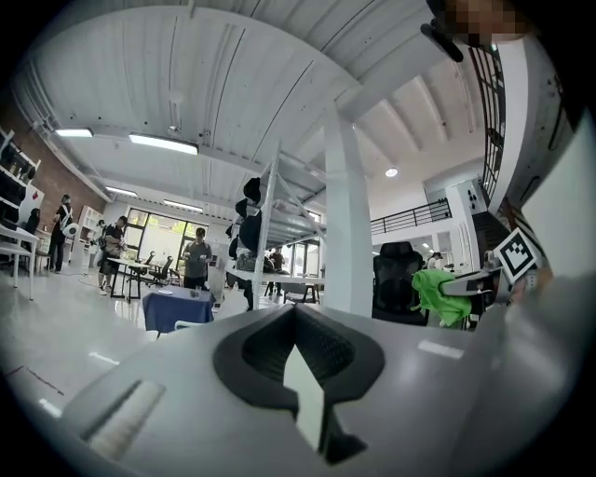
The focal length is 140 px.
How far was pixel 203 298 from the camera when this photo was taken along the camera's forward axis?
1.33m

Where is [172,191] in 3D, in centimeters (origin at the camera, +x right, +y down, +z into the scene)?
(-320.8, -119.1, 298.4)

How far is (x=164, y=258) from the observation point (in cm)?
354.5

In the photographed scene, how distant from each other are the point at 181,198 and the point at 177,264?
2.10m

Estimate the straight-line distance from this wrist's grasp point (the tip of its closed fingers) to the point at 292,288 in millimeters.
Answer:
1701

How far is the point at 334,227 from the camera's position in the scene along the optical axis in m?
0.92

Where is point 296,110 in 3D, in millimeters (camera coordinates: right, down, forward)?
(49, -1603, 1436)

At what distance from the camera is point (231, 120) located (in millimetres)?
1553

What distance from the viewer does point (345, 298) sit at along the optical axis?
71.9 cm

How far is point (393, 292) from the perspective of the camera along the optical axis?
1.16 m

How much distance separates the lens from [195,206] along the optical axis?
376.5 cm

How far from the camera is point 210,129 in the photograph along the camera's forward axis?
1.64 metres

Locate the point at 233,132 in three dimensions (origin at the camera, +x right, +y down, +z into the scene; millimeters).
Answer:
(-905, -1574, 1760)

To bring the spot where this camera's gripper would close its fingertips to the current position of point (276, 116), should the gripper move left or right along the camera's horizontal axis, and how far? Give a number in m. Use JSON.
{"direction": "left", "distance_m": 0.230}

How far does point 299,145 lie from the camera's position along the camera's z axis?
1.87 m

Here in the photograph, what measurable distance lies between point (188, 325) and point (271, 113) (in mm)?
2444

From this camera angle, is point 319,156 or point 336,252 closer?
point 336,252

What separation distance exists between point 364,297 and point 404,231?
5724mm

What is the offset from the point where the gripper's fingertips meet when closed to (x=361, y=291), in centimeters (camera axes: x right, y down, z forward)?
(39.6, 27.1, 63.3)

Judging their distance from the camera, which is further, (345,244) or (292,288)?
(292,288)

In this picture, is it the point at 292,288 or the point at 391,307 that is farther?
the point at 292,288

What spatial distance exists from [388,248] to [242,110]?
2489 millimetres

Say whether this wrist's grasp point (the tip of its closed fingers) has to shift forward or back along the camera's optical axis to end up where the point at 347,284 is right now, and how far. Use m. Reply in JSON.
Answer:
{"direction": "forward", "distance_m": 0.620}

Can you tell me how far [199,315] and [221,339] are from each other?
164.2cm

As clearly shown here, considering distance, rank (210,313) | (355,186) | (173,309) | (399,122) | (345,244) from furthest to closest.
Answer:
(399,122) > (210,313) > (173,309) > (355,186) > (345,244)

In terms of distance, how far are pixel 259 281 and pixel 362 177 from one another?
1.07 meters

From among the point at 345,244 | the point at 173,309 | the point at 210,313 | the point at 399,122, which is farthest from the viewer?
the point at 399,122
